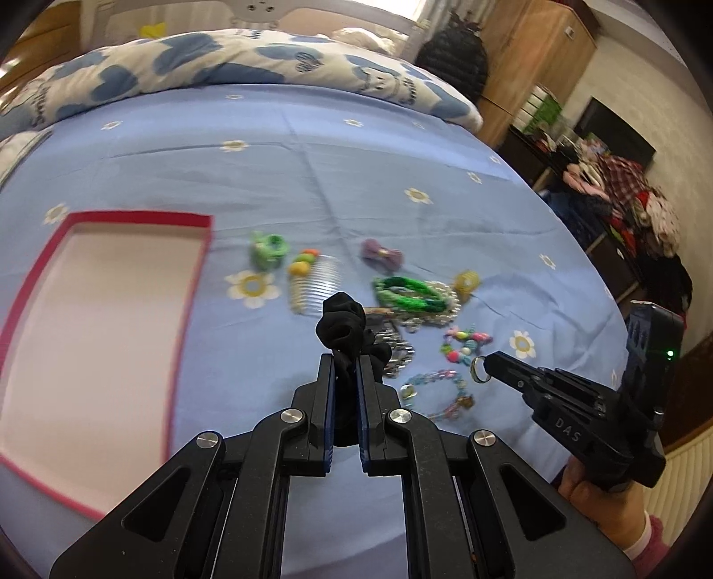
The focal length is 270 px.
The camera is separated from the spot at 168,92 by 502 mm.
The camera is separated from the spot at 459,430 by 211 mm.
The camera is separated from the spot at 460,214 by 469 mm.
The camera is separated from the spot at 145,413 by 151 mm.
The camera is separated from the spot at 370,524 by 145 mm.
The camera is separated from the spot at 321,465 by 62 mm.
The vector from the spot at 459,430 to the spot at 168,92 has a length of 966 mm.
